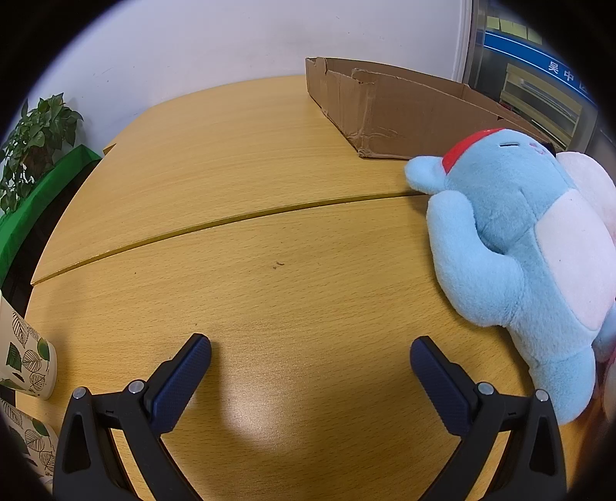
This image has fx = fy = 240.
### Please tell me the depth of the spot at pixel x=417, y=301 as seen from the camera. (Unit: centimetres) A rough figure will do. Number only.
14

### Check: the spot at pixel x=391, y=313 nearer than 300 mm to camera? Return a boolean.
true

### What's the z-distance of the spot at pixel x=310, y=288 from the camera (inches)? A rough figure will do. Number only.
6

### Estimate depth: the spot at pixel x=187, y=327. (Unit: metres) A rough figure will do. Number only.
0.13

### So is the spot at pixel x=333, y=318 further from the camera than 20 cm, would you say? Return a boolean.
false

